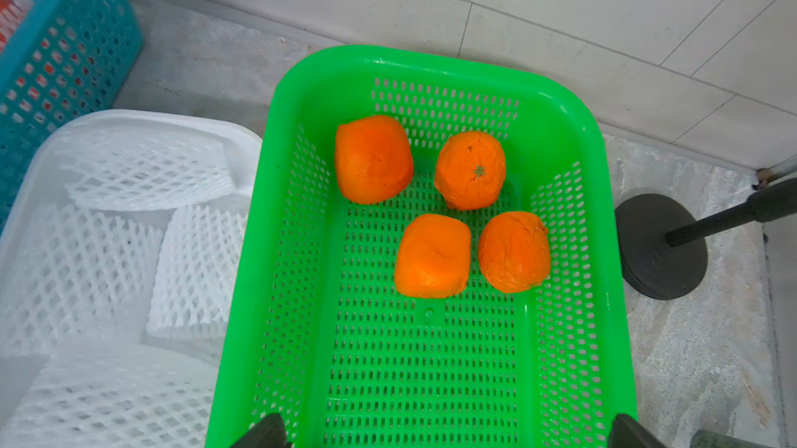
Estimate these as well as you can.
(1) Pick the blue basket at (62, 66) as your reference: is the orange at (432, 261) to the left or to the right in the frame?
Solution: Right
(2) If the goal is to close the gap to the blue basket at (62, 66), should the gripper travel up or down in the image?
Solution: Up
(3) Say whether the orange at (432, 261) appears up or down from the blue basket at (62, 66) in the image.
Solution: Down
